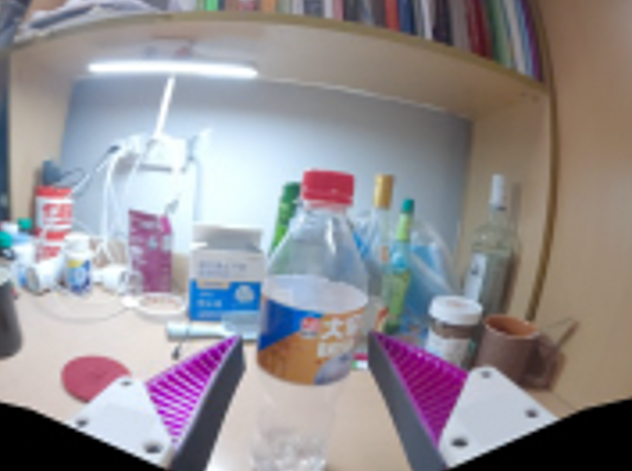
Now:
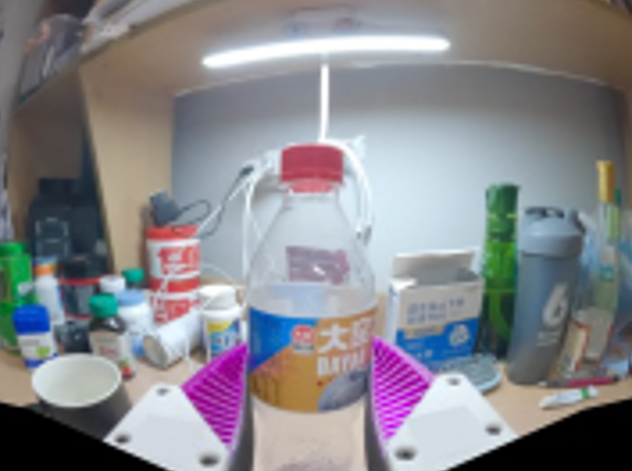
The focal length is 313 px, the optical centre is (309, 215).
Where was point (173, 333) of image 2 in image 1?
[46, 268]
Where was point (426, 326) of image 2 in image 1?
[214, 280]
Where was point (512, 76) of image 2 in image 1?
[353, 95]
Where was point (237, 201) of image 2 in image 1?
[102, 172]
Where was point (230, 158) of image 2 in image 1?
[104, 136]
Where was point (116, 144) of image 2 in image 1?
[25, 117]
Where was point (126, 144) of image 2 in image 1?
[32, 117]
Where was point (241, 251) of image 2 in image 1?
[103, 214]
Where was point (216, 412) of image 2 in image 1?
on the gripper
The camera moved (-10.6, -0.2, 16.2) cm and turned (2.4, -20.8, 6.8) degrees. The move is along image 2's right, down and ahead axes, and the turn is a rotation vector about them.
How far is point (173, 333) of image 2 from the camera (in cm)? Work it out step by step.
Match in image 1: (46, 268)
Lens distortion: too large to triangulate
Depth by eye ≈ 39.5 cm
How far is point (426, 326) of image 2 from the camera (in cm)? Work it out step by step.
Match in image 1: (214, 280)
Lens distortion: too large to triangulate
Depth by eye ≈ 35.6 cm
